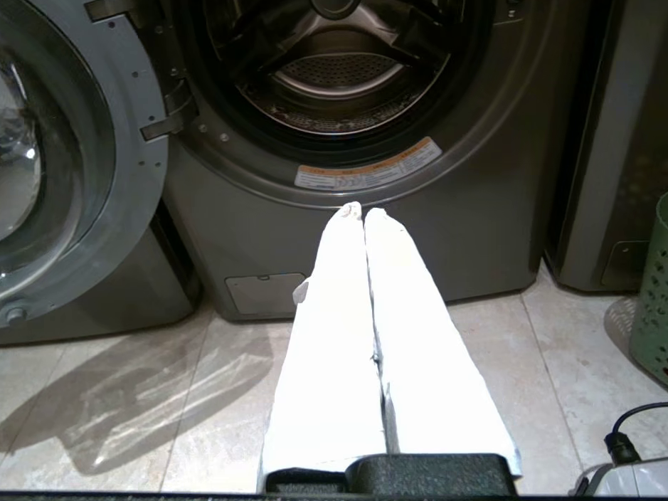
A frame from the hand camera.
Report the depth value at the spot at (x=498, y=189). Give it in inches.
The range from the camera to the spot at (x=498, y=189) is 30.5 in.
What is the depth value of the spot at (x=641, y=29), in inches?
In this image, the depth of the spot at (x=641, y=29) is roughly 23.6 in.
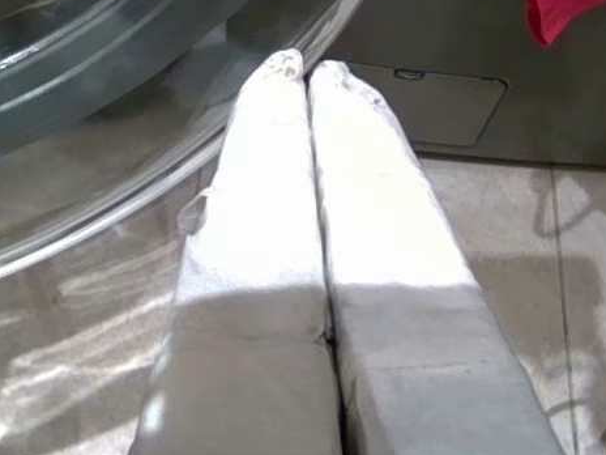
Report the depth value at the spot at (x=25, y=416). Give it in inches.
The range from the camera to the spot at (x=25, y=416) is 27.3 in.
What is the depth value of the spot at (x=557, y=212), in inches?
In this image, the depth of the spot at (x=557, y=212) is roughly 32.2 in.
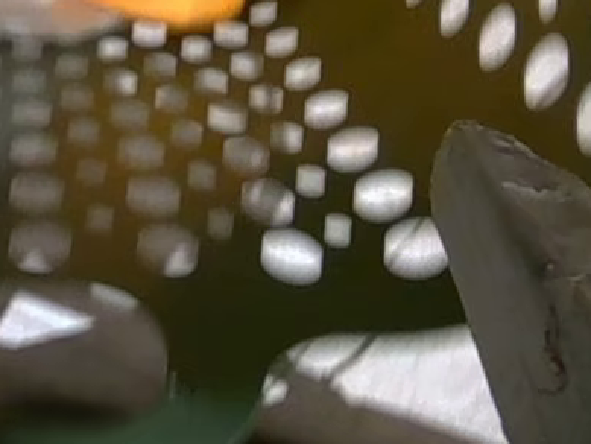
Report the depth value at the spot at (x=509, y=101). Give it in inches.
The range from the camera to the spot at (x=509, y=101) is 14.3 in.
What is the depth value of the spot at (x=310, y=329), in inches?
In this image, the depth of the spot at (x=310, y=329) is roughly 12.0 in.
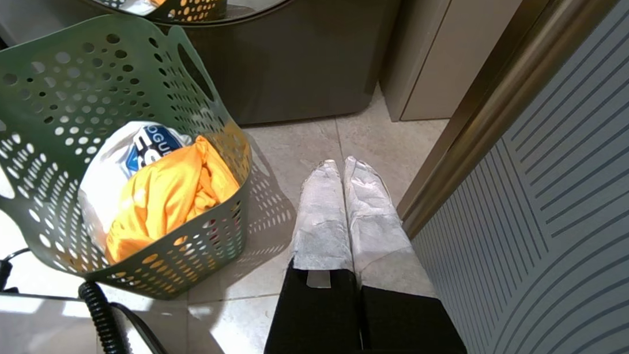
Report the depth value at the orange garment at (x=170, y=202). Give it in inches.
The range from the camera to the orange garment at (x=170, y=202) is 23.3 in.
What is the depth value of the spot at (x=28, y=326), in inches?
In this image, the depth of the spot at (x=28, y=326) is roughly 15.7 in.
